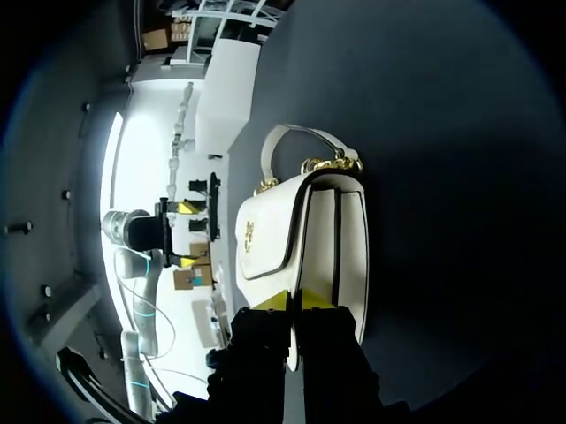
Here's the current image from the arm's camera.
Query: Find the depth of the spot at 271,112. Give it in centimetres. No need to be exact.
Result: around 30 centimetres
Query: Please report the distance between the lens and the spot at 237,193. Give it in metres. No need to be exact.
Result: around 0.52 metres
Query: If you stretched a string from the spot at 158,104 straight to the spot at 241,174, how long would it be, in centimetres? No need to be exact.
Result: around 325 centimetres
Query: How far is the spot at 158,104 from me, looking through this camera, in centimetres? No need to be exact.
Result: around 211 centimetres
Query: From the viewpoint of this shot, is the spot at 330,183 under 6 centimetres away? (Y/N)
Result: N
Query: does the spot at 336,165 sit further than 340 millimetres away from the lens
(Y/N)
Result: N
